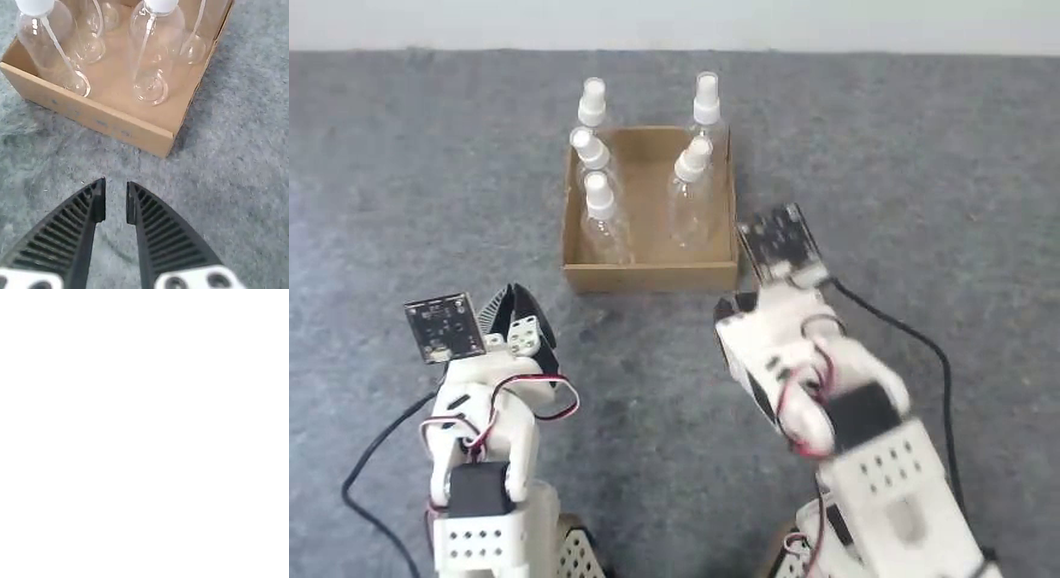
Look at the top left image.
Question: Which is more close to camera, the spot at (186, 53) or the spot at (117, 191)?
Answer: The spot at (117, 191).

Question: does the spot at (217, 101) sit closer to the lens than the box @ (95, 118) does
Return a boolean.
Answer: False

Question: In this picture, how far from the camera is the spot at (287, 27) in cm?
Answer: 31.8 centimetres.

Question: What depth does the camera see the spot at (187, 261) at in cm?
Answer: 8.7 centimetres.

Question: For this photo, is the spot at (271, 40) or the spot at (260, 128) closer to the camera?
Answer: The spot at (260, 128).

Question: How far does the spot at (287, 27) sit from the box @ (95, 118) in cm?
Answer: 25.1 centimetres.

